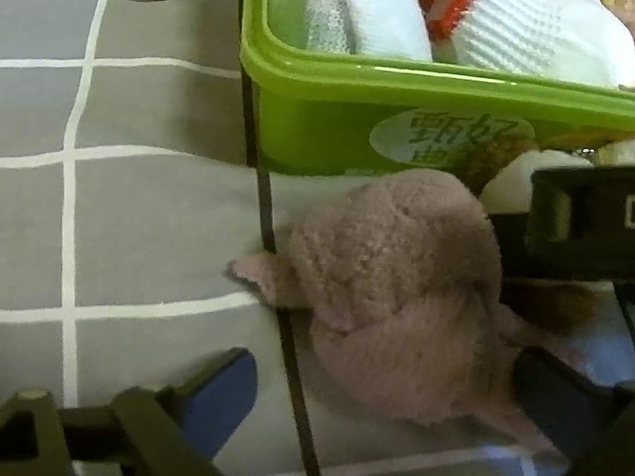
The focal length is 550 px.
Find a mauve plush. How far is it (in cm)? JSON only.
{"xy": [389, 291], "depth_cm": 14.2}
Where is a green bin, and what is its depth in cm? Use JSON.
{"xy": [307, 91], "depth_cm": 14.6}
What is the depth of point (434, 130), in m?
0.179
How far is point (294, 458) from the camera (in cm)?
14.9
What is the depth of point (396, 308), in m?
0.142
